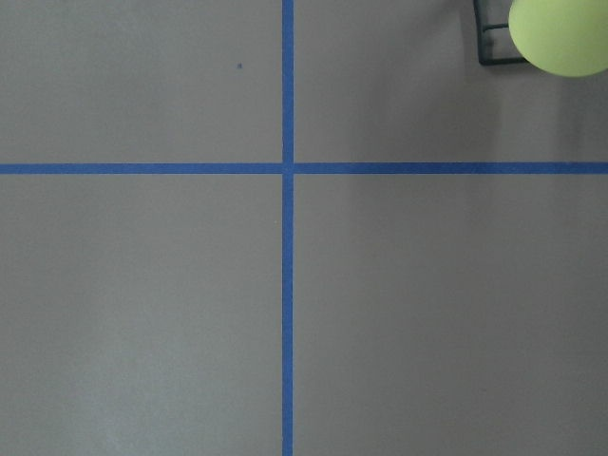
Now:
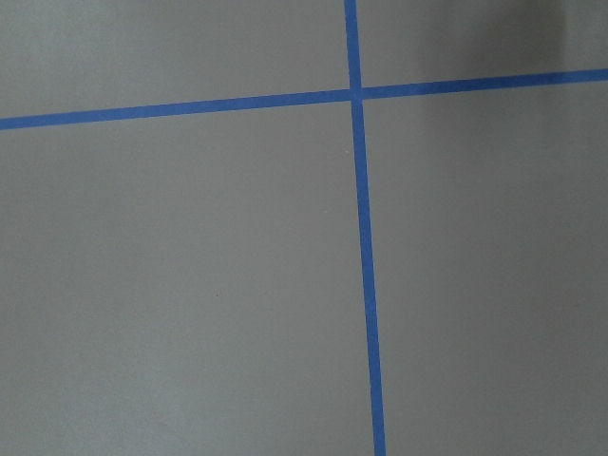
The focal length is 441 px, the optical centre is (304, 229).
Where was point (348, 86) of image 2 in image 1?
[280, 161]
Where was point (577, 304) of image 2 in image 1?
[485, 390]
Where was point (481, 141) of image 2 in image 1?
[403, 223]
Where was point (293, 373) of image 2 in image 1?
[214, 419]
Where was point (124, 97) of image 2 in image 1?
[80, 153]
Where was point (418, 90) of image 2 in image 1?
[347, 169]
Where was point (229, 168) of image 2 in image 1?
[168, 227]
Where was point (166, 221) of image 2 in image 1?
[111, 269]
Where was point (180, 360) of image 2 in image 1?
[116, 393]
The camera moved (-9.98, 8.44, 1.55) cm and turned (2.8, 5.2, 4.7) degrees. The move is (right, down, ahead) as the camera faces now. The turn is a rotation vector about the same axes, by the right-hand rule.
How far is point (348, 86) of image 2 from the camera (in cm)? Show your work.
Match in image 1: (280, 161)
Lens distortion: small
With the camera's turn undone = (280, 161) rotated by (-2.8, -5.2, -4.7) degrees = (235, 186)
Disparity in x = 235 - 348 = -113 px
Pixels from centre = 235 - 304 = -69 px
Depth = (focal length * move right - pixels from centre * move ahead) / disparity = (441 * (-9.98) - (-69) * 1.55) / (-113) = (-4401.18 - (-106.95)) / (-113) = -4294.23 / (-113) = 38.0 cm
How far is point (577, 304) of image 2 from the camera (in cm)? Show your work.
Match in image 1: (485, 390)
Lens distortion: small
With the camera's turn undone = (485, 390) rotated by (-2.8, -5.2, -4.7) degrees = (456, 395)
Disparity in x = 456 - 577 = -121 px
Pixels from centre = 456 - 304 = 152 px
Depth = (focal length * move right - pixels from centre * move ahead) / disparity = (441 * (-9.98) - 152 * 1.55) / (-121) = (-4401.18 - 235.6) / (-121) = -4636.78 / (-121) = 38.3 cm
